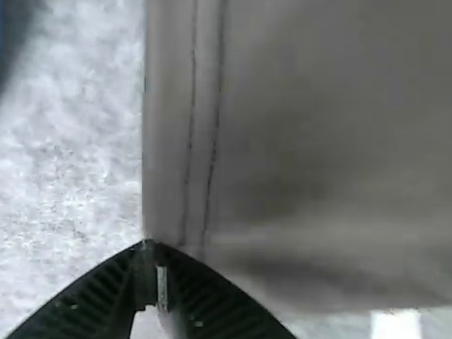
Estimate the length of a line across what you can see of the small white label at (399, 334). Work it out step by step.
Physical span ≈ 2.0 cm
Edge pixels: (370, 334), (421, 334)
Span in the image = 421 - 370 = 51 px
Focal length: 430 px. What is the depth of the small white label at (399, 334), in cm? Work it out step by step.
Depth = focal length · physical span / span in the image = 430 · 2.0 / 51 = 16.9 cm
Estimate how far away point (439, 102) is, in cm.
11.3
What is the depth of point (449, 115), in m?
0.114
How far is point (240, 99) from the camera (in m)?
0.112
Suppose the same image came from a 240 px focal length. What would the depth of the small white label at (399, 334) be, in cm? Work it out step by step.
Depth = focal length · physical span / span in the image = 240 · 2.0 / 51 = 9.4 cm
